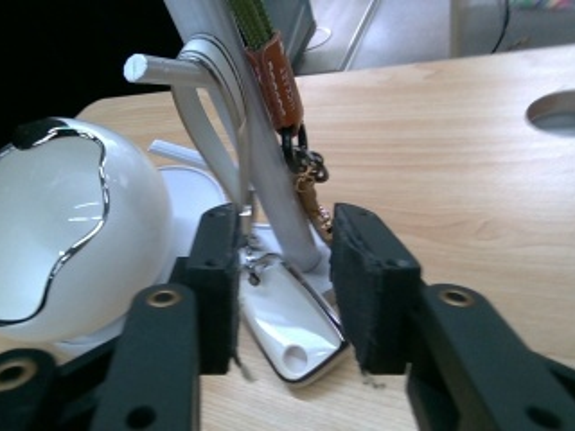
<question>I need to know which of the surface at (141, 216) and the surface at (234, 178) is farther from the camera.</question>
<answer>surface at (141, 216)</answer>
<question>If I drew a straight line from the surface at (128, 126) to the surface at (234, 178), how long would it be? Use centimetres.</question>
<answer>34.5</answer>
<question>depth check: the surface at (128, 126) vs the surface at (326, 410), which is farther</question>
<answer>surface at (128, 126)</answer>
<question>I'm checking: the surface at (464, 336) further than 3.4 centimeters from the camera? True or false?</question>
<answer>true</answer>
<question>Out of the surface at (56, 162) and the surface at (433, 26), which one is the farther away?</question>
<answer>surface at (433, 26)</answer>
